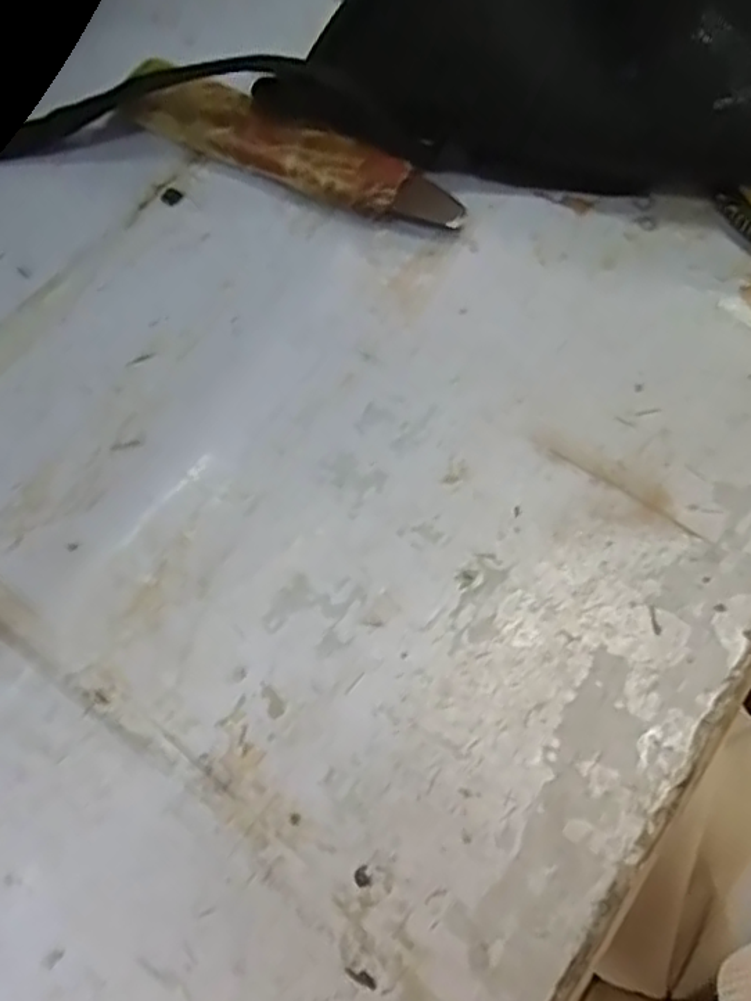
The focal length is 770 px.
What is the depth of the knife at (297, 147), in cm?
37.3
